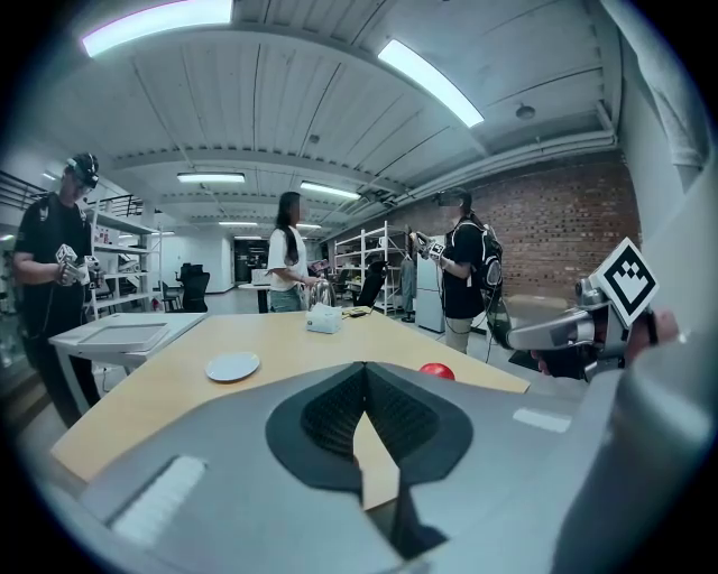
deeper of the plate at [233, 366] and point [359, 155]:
point [359, 155]
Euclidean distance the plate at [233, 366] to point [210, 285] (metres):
5.89
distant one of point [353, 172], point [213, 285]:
point [213, 285]
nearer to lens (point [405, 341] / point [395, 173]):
point [405, 341]
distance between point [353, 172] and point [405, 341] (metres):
3.19
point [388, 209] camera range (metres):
4.05
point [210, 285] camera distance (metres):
4.26
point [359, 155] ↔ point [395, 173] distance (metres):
0.88
